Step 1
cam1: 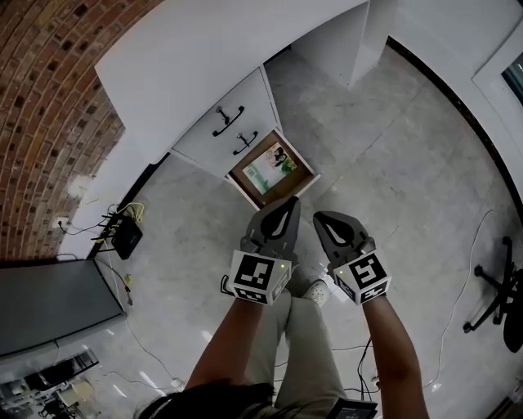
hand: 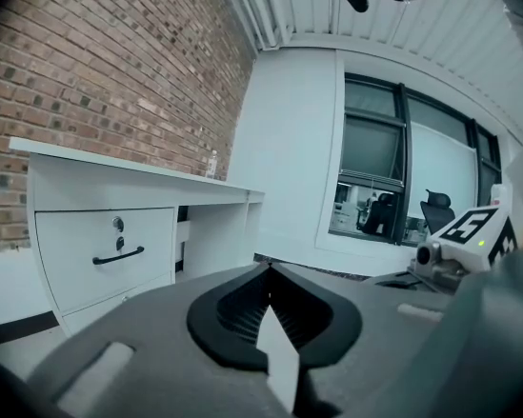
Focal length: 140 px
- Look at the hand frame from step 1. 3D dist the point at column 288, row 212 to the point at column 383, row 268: 1.14 m.
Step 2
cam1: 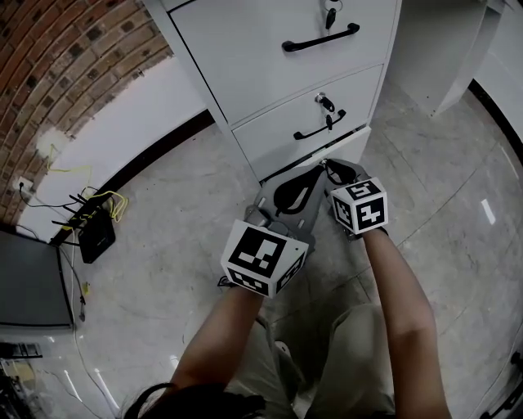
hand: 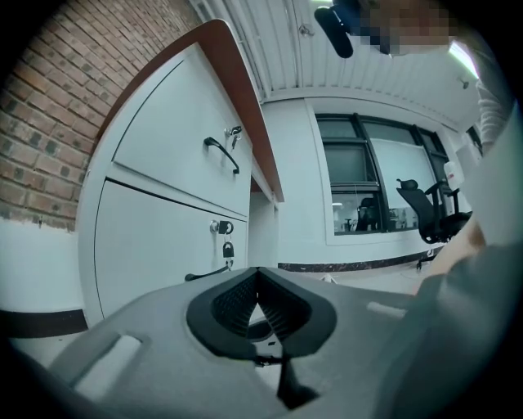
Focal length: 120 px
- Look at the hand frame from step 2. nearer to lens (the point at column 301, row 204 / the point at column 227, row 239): The point at column 227, row 239.
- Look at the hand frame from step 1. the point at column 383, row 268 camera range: 1.13 m.
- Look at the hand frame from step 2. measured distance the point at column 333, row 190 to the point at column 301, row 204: 0.64 m.
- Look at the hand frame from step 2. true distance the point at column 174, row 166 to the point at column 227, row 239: 0.16 m.
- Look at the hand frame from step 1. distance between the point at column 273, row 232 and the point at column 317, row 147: 0.96 m.
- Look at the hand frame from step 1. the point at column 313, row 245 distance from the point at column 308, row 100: 1.52 m.
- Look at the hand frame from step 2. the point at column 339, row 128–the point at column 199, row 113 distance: 2.72 m.
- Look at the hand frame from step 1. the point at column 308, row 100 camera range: 1.23 m.
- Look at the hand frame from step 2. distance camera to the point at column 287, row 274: 0.09 m.
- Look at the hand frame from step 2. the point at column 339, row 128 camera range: 1.84 m.
